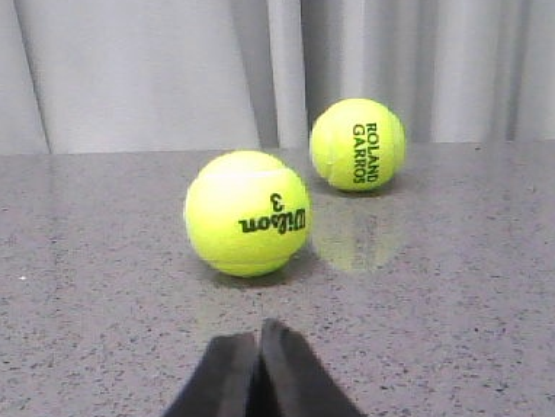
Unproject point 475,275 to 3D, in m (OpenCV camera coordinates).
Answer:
(0.107, 0.036, 0.389)

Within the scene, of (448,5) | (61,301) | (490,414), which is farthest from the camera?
(448,5)

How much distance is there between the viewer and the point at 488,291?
1.214 ft

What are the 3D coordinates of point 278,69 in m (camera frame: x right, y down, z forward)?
(0.001, -0.124, 0.635)

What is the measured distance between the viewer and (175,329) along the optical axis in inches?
13.51

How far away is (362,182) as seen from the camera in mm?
510

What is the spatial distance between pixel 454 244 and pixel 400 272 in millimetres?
52

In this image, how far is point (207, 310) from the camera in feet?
1.185

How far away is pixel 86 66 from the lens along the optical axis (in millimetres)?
644

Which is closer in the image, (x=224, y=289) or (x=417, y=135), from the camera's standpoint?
(x=224, y=289)

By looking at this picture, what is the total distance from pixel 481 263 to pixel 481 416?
0.145 meters

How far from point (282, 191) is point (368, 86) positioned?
300mm

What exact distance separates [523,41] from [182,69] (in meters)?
0.308

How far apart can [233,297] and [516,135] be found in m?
0.413

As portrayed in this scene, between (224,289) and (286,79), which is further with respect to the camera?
(286,79)

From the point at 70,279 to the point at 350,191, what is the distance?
21.9cm

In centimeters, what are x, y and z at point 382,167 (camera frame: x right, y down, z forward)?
(7.4, -2.9, 50.4)

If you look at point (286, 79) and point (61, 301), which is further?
point (286, 79)

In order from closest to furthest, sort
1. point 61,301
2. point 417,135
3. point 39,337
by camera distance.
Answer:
point 39,337 < point 61,301 < point 417,135

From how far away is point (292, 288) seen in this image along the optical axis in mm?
381

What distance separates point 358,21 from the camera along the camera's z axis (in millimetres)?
618

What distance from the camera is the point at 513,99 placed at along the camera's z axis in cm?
67.0

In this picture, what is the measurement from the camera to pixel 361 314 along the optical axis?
351mm
